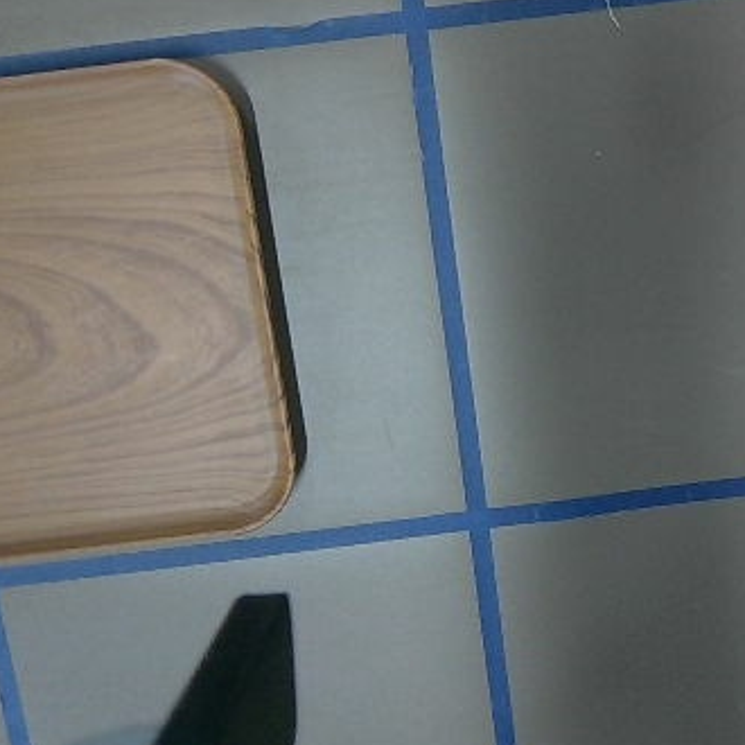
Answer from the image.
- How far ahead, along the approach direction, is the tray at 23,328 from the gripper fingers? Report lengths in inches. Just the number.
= 12.7
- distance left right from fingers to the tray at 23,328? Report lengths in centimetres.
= 24.4 to the left
